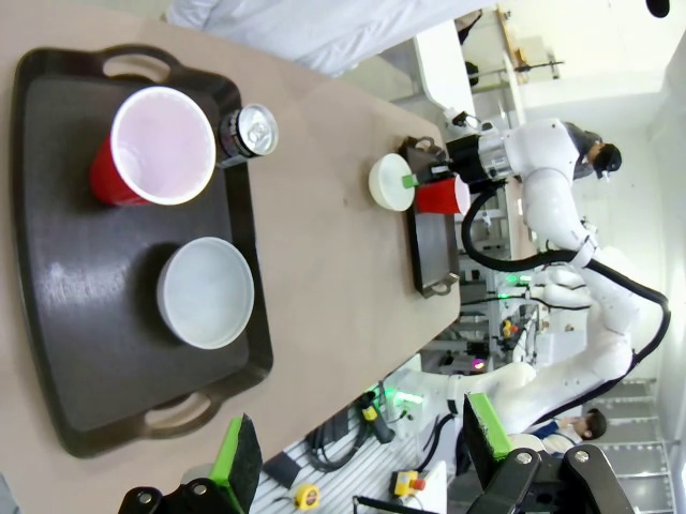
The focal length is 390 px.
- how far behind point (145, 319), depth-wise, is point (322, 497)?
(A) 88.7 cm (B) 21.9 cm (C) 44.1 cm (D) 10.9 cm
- C
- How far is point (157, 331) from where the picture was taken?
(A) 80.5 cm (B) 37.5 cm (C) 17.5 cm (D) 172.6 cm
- B
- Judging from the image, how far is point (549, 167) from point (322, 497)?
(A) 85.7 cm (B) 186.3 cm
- A
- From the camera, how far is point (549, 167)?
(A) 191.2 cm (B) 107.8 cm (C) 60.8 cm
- C
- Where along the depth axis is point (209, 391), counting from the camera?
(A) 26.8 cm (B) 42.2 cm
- B
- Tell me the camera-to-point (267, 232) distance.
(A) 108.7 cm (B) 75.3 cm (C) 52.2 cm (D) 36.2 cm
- C
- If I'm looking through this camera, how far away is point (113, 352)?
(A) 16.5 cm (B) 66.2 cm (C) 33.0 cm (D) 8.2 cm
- C
